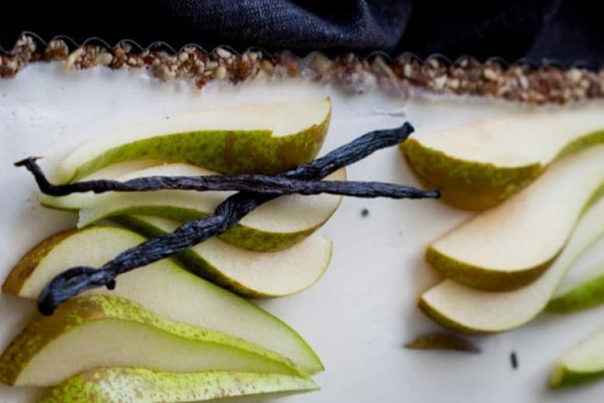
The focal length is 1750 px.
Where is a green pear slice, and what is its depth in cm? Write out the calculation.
Position in the image: (160, 291)
Opposite edges: (35, 246), (320, 363)
Size in the image = √((320 − 35)² + (363 − 246)²) = 308 px
Actual size ≈ 9.5 cm
Distance = focal length × actual size ÷ size in the image = 1750 × 9.5 ÷ 308 = 54.0 cm
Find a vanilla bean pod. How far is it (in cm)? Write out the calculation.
Position in the image: (225, 185)
Opposite edges: (14, 164), (434, 194)
Size in the image = √((434 − 14)² + (194 − 164)²) = 421 px
Actual size ≈ 12.9 cm
Distance = focal length × actual size ÷ size in the image = 1750 × 12.9 ÷ 421 = 53.6 cm
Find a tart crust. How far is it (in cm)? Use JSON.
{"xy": [385, 79], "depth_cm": 58.1}
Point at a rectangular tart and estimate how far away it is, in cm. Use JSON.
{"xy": [368, 287], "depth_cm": 58.0}
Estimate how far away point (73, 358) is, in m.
0.529
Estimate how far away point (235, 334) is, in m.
0.551
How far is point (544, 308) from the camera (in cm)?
59.8
